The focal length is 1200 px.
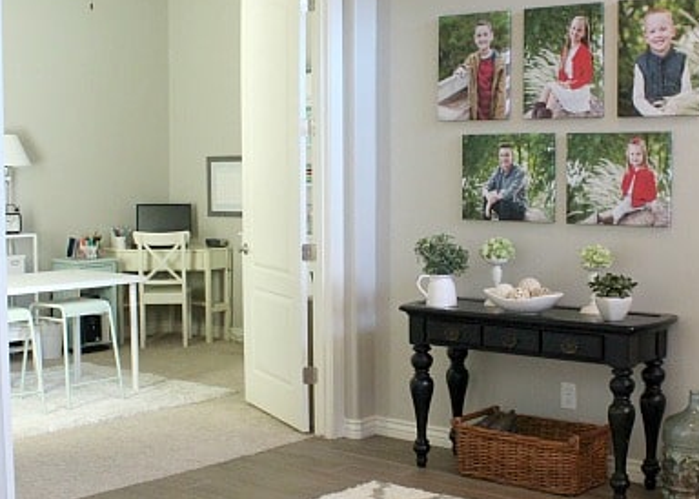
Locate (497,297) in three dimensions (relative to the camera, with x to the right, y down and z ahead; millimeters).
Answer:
(617, 201, 4947)

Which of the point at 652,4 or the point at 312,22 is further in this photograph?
the point at 312,22

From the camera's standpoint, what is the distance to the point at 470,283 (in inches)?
216

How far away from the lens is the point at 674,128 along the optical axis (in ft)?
15.7

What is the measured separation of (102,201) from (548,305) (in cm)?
511

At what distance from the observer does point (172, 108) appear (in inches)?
381

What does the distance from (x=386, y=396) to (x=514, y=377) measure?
0.74m

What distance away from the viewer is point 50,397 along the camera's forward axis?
6896mm

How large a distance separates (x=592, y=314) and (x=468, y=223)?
2.82ft

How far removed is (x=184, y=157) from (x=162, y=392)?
3.03m

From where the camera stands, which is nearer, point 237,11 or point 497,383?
point 497,383

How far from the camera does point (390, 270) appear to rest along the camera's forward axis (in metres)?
5.76

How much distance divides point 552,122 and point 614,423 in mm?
1341

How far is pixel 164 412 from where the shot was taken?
254 inches

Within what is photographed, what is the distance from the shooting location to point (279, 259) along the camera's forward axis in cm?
601

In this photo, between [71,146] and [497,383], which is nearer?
[497,383]

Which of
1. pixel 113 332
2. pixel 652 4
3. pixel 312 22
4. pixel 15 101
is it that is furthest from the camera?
pixel 15 101

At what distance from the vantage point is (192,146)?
9515 mm

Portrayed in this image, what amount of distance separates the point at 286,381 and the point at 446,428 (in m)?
0.91

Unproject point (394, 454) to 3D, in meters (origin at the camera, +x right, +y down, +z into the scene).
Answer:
(0.20, 0.94, 5.46)

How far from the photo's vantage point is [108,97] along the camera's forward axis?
922cm

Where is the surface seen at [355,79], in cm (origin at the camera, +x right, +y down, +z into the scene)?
(3, -80, 565)

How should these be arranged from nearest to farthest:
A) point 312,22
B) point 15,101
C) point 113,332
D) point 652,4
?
point 652,4, point 312,22, point 113,332, point 15,101
